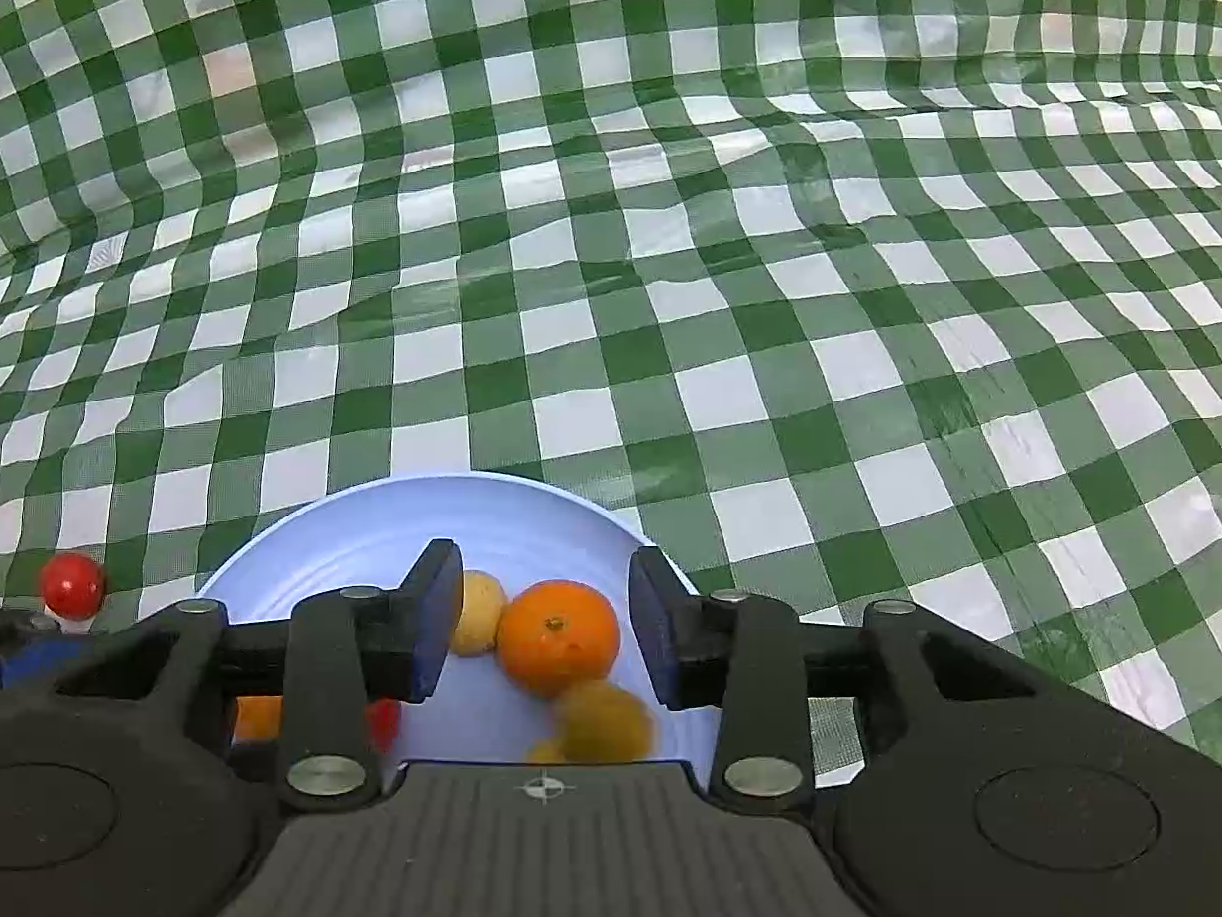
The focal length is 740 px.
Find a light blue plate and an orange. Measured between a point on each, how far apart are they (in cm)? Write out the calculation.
Light blue plate: at (516, 529), depth ≈ 25.3 cm
Orange: at (555, 629), depth ≈ 20.8 cm
Offset in the image plane ≈ 2.5 cm
Depth offset = 25.3 − 20.8 = 4.5 cm
Total distance = √(offset in the image plane² + depth offset²) = √(2.5² + 4.5²) = 5.1 cm
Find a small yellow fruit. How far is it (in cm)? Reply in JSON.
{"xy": [484, 601], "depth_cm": 22.7}
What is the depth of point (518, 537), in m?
0.253
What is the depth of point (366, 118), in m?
0.452
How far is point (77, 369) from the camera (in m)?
0.370
